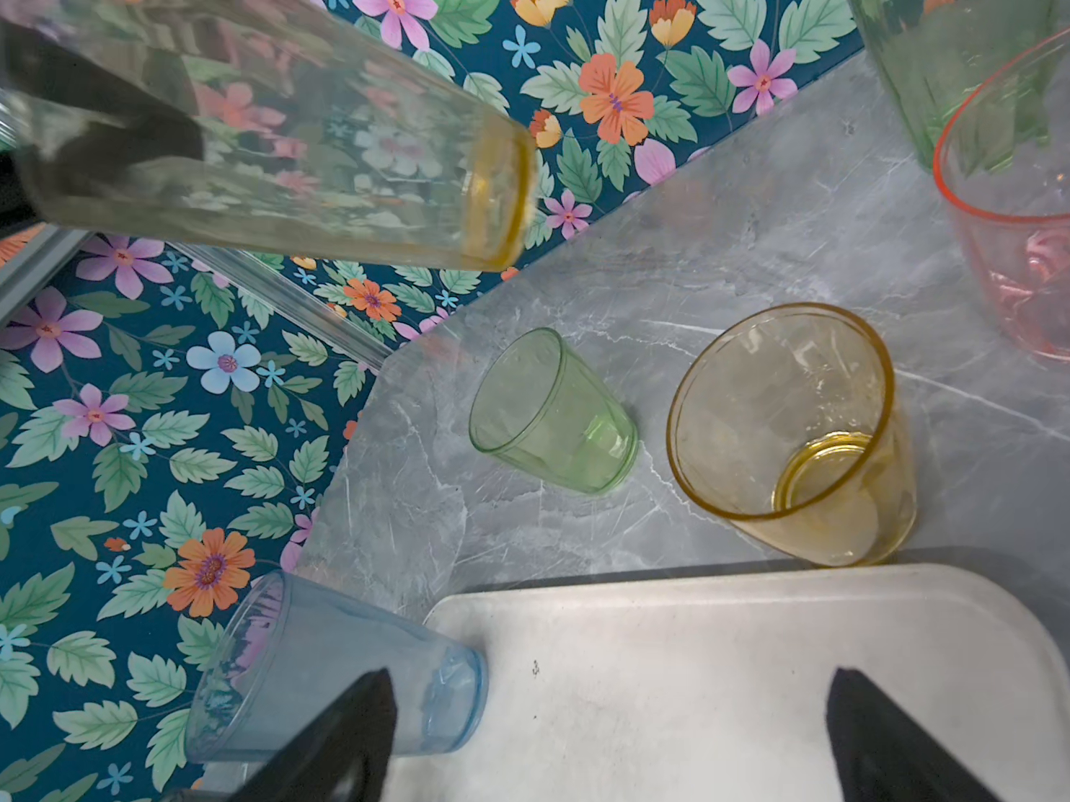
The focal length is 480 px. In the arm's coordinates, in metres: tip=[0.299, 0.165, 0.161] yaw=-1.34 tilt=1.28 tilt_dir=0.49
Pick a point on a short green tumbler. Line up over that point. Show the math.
Short green tumbler: pixel (549, 419)
Where the gripper would land: (860, 772)
Gap right in the image ≈ -0.090 m
Gap up in the image ≈ 0.156 m
Image right, in the arm's axes = (cos(yaw), sin(yaw)) = (cos(-1.34), sin(-1.34)) = (0.229, -0.973)
Image up, in the arm's axes = (-sin(yaw), cos(yaw)) = (0.973, 0.229)
Move = gap right × image right + gap up × image up = -0.090 × (0.229, -0.973) + 0.156 × (0.973, 0.229) = (0.131, 0.123) m
New position = tip + move = (0.299, 0.165) + (0.131, 0.123) = (0.430, 0.288) m
Length of the move = √(0.131² + 0.123²) = 0.180 m
Lined up before moving (within 0.02 m)? 0.180 ≥ 0.02, so no
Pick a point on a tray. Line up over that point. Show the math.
Tray: pixel (650, 749)
Where the gripper would land: (860, 772)
Gap right in the image ≈ -0.093 m
Gap up in the image ≈ 0.016 m
Image right, in the arm's axes = (cos(yaw), sin(yaw)) = (cos(-1.34), sin(-1.34)) = (0.229, -0.973)
Image up, in the arm's axes = (-sin(yaw), cos(yaw)) = (0.973, 0.229)
Move = gap right × image right + gap up × image up = -0.093 × (0.229, -0.973) + 0.016 × (0.973, 0.229) = (-0.006, 0.094) m
New position = tip + move = (0.299, 0.165) + (-0.006, 0.094) = (0.293, 0.259) m
Length of the move = √((-0.006)² + 0.094²) = 0.094 m
Lined up before moving (within 0.02 m)? 0.094 ≥ 0.02, so no
